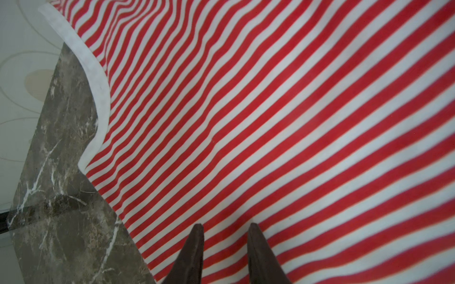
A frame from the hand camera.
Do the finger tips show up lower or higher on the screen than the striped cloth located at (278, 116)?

lower

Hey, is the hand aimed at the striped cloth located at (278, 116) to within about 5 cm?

no

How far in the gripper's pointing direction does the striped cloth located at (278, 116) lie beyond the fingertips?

28 mm

